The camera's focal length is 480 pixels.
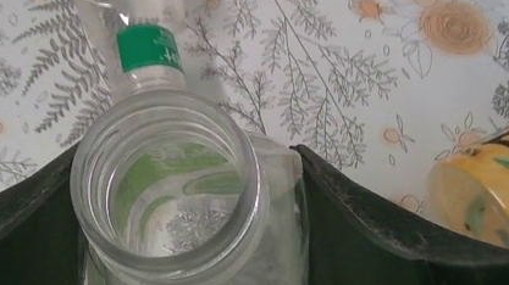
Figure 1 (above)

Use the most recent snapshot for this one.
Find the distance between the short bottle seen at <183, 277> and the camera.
~11.2 centimetres
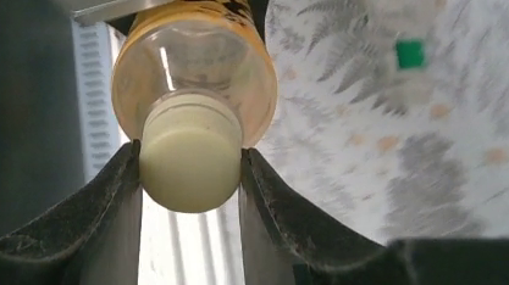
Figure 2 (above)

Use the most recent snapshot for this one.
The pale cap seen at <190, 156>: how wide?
~2.8 centimetres
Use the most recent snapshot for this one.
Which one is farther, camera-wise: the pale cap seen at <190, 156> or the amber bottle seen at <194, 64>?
the amber bottle
